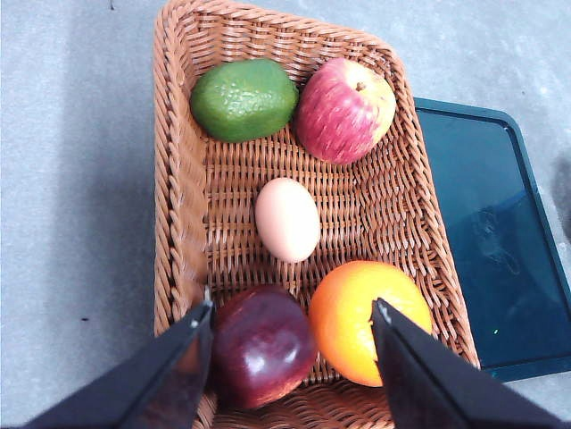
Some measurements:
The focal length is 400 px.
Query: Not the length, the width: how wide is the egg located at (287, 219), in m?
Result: I'd put it at 0.042 metres.
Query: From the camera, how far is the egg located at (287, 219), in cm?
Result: 26.9 centimetres from the camera.
